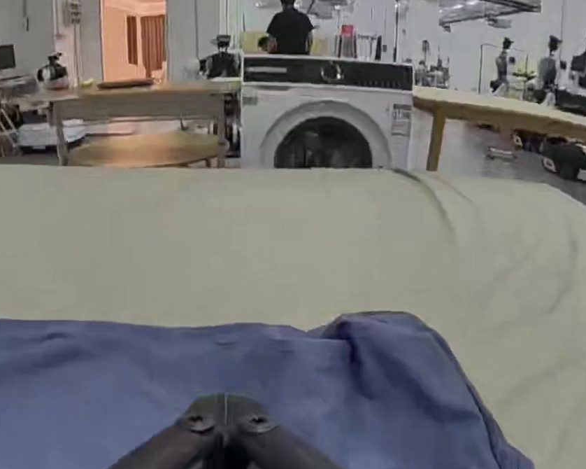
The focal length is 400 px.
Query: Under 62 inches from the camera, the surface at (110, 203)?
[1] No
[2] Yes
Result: 2
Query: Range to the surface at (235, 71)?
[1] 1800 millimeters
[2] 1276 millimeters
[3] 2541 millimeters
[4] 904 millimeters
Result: 3
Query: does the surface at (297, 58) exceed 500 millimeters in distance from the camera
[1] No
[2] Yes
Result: 2
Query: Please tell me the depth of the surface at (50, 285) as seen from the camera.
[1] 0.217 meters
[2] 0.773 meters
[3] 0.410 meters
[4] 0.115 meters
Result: 3
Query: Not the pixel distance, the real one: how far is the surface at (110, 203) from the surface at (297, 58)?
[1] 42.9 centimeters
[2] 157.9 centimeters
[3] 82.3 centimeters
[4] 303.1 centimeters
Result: 3
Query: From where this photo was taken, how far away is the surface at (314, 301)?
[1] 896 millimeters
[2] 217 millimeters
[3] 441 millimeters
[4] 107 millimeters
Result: 3
